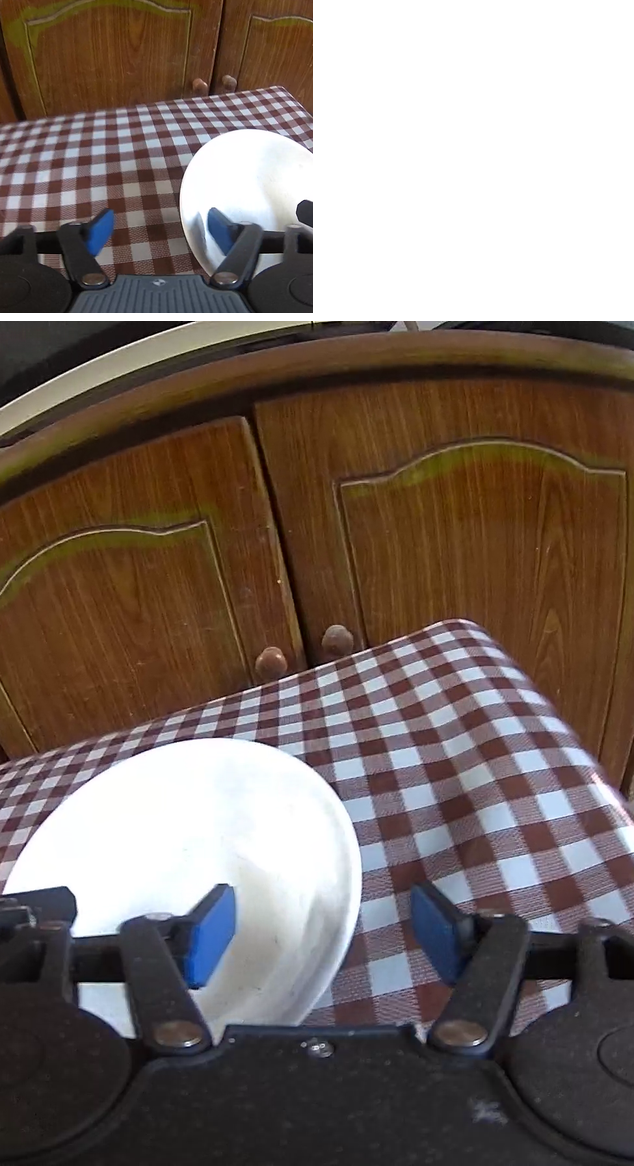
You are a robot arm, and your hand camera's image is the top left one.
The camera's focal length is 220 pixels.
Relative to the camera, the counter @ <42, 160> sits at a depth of 23 cm.
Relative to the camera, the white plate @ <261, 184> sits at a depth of 18 cm.
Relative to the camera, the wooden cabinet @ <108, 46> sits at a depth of 33 cm.
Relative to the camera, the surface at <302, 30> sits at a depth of 32 cm.
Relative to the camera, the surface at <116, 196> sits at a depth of 20 cm.
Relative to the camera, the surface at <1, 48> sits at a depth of 30 cm.
